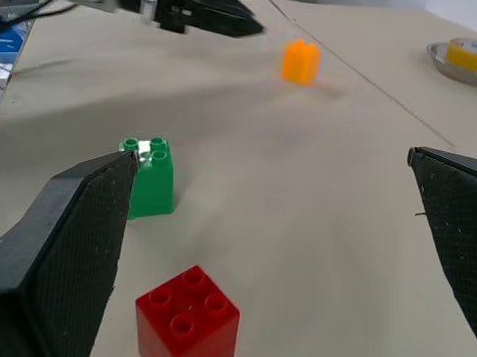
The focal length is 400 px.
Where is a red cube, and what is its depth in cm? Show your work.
Location: (186, 320)
Endpoints: (137, 318), (239, 318)
Apparent size = 239 − 137 = 102 px
True size ≈ 4.1 cm
Distance = focal length × true size ÷ apparent size = 400 × 4.1 ÷ 102 = 16.1 cm
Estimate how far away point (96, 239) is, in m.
0.08
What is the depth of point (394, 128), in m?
0.40
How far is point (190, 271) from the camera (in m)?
0.17
